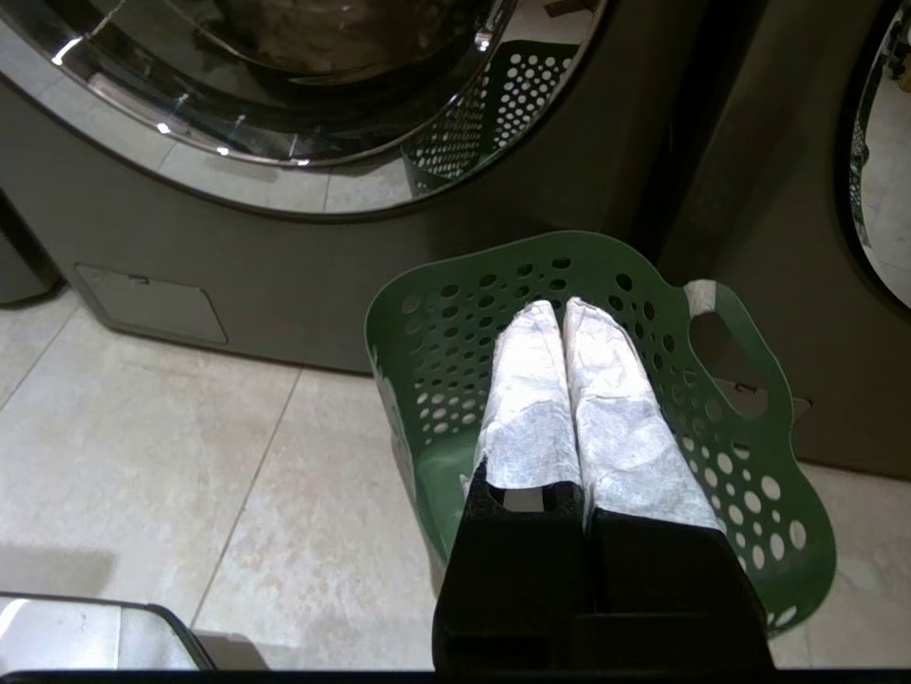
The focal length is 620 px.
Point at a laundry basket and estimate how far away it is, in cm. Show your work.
Location: (496, 107)
Edge pixels: (465, 91), (515, 139)
Size in pixels = sqrt((515 - 465)^2 + (139 - 91)^2) = 69 px
Actual size ≈ 5.4 cm
Distance = focal length * actual size / size in pixels = 620 * 5.4 / 69 = 48.5 cm
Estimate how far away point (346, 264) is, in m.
0.657
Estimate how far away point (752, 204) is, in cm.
51.2
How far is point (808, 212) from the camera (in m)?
0.506
